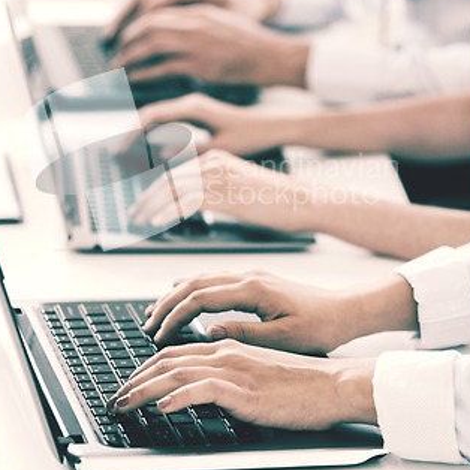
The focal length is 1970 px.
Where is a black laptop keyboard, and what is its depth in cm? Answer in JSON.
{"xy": [113, 362], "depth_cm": 146.2}
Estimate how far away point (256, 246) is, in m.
1.692
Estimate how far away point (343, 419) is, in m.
1.396
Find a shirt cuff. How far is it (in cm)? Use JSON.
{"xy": [418, 404], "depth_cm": 139.9}
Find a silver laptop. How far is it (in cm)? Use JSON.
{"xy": [83, 50], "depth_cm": 217.7}
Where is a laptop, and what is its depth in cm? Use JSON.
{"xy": [99, 163], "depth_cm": 180.0}
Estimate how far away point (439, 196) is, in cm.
189.4
